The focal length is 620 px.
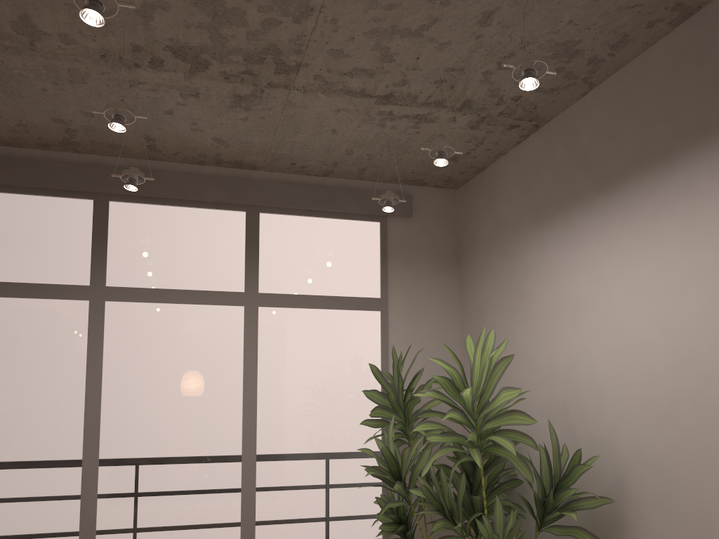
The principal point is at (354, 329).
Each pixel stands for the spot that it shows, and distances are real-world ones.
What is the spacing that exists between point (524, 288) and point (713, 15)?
5.82 feet

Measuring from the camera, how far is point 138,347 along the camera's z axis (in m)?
4.17

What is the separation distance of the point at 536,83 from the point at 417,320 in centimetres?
257

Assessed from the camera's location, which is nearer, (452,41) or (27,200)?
(452,41)

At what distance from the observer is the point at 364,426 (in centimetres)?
454

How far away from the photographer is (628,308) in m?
3.03

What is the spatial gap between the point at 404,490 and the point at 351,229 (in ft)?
6.56

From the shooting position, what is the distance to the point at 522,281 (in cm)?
399

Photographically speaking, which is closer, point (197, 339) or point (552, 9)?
point (552, 9)

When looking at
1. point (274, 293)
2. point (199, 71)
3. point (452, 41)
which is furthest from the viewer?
point (274, 293)

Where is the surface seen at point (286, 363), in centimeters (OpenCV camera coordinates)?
(-49, 24, 444)

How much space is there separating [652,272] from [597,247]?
44 centimetres

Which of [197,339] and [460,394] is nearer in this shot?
[460,394]

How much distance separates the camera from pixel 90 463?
4013mm

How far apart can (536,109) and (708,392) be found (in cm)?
188

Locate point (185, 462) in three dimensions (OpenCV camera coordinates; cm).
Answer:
(-115, 89, 418)

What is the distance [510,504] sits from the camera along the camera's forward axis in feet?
10.8

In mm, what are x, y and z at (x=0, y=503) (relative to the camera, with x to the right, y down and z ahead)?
(-2206, 1082, 3853)

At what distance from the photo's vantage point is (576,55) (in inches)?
118

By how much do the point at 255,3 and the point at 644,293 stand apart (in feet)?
7.14

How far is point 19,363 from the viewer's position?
3966 millimetres

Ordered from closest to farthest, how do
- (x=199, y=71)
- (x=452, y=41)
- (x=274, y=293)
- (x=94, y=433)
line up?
(x=452, y=41)
(x=199, y=71)
(x=94, y=433)
(x=274, y=293)

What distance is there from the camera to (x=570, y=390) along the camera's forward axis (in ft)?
11.4
